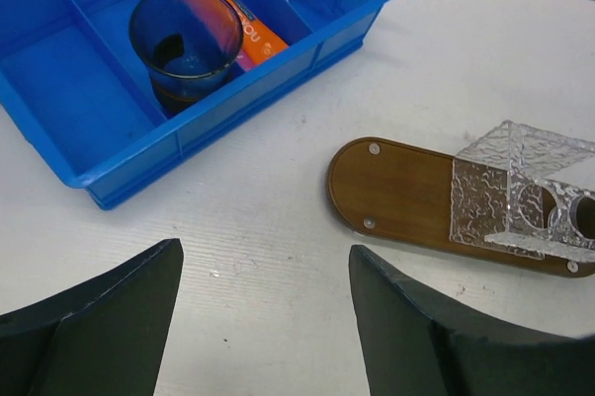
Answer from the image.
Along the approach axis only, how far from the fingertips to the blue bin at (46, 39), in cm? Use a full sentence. To be level with the blue bin at (46, 39), the gripper must still advance 28.1 centimeters.
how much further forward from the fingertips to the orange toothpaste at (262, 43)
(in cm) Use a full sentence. Looking down the gripper's axis, the fingertips are behind the orange toothpaste at (262, 43) by 30.0 centimeters.
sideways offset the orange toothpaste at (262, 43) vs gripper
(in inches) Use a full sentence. The lateral shift required before the jaws line up with the orange toothpaste at (262, 43) is 0.6 inches left.
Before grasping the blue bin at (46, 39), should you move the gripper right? no
